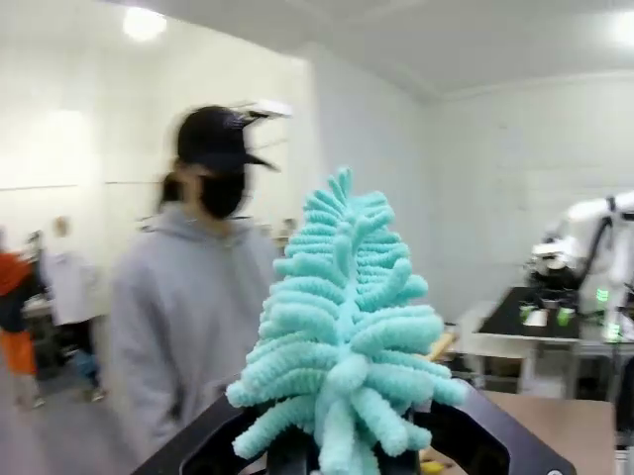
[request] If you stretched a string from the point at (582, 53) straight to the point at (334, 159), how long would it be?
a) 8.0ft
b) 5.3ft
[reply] a) 8.0ft
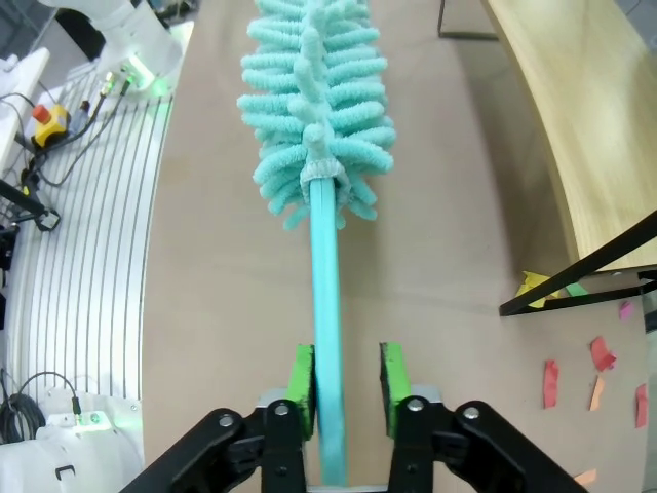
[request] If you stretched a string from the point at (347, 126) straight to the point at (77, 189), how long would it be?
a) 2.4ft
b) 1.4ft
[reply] a) 2.4ft
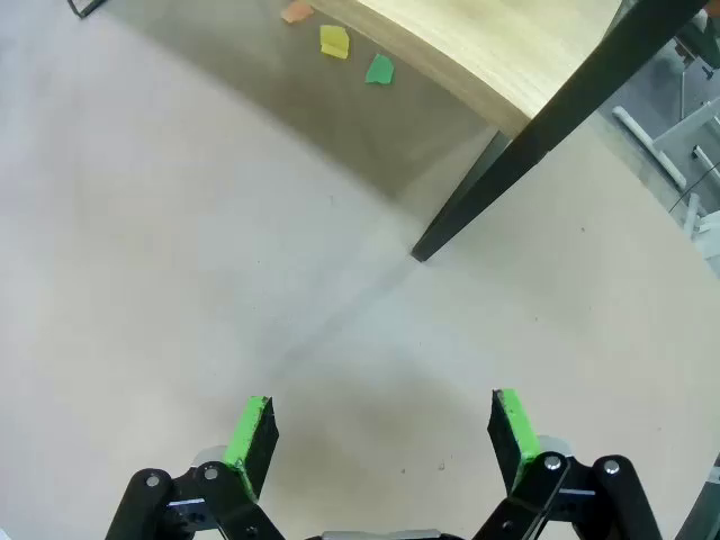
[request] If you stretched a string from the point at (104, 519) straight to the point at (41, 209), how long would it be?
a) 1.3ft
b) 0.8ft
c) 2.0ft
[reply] b) 0.8ft
